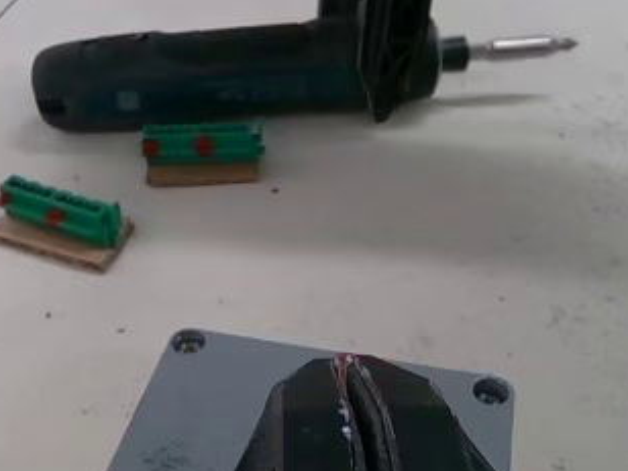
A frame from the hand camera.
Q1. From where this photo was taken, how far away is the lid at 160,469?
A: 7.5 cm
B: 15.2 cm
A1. B

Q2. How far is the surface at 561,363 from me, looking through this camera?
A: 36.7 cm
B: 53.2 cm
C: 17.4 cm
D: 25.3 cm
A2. D

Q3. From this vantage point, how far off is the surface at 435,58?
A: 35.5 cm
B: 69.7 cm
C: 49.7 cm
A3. A

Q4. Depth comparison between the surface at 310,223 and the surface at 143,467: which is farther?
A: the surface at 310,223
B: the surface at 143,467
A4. A

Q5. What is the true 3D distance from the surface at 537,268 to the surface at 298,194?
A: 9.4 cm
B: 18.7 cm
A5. A

